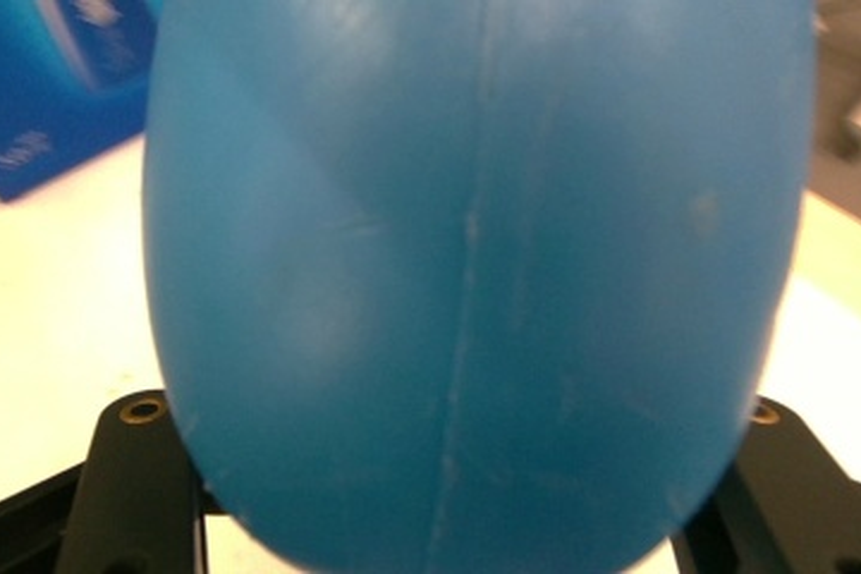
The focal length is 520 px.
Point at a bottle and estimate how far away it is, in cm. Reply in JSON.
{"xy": [467, 276], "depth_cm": 5.1}
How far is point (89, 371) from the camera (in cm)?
30.2
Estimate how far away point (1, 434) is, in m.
0.286
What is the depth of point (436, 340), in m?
0.053
